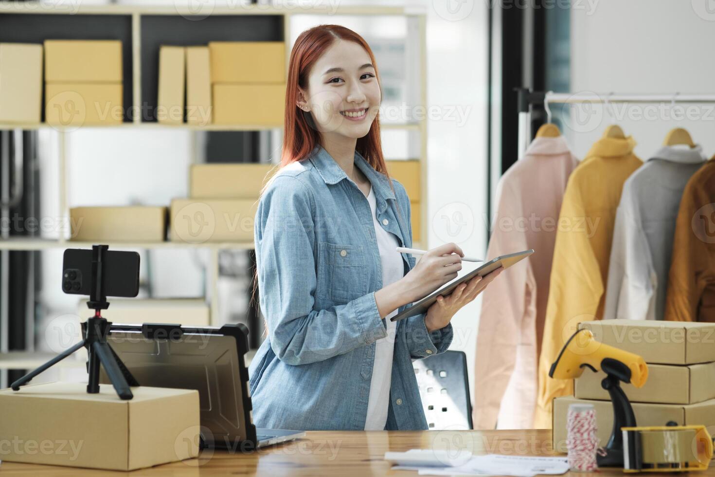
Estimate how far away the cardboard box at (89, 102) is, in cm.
310.5
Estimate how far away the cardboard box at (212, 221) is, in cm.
314.1
